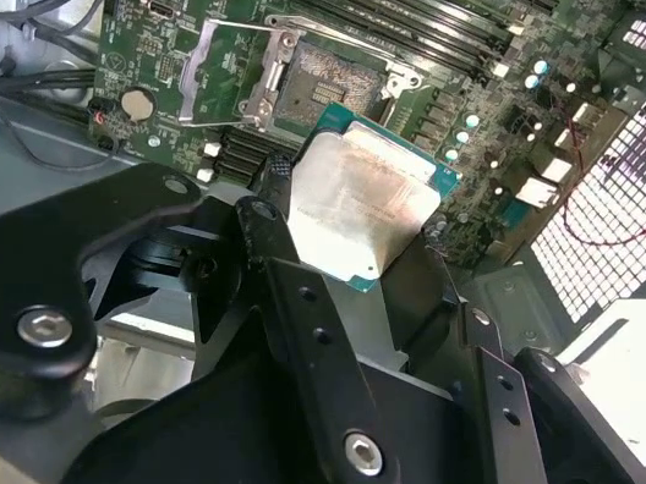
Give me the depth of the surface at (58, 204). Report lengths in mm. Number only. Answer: 82
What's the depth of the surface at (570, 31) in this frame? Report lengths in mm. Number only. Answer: 288
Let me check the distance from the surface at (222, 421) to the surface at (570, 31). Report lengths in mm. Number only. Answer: 313
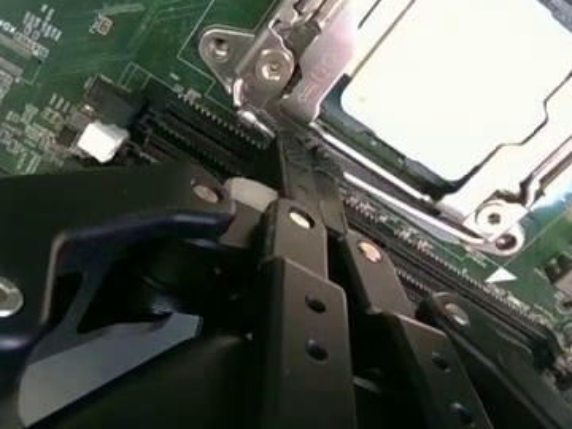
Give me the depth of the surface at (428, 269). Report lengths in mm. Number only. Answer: 179
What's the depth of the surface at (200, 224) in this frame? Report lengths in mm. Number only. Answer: 103
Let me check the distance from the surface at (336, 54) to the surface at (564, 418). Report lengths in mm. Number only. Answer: 85
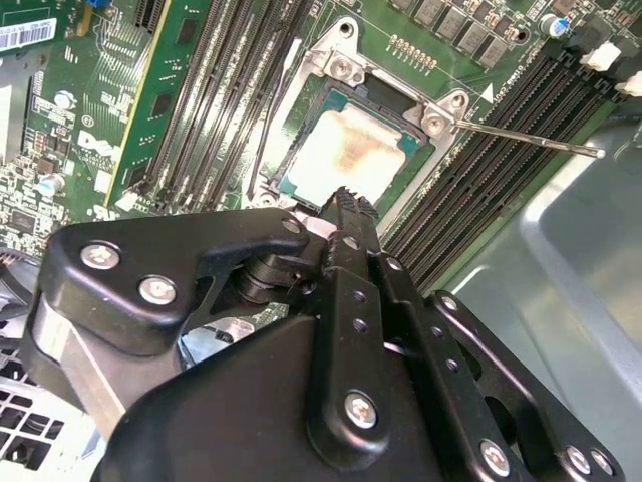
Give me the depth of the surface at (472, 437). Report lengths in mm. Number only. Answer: 67
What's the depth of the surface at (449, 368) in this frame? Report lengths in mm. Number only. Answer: 86
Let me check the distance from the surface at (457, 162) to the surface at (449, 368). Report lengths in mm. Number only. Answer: 124
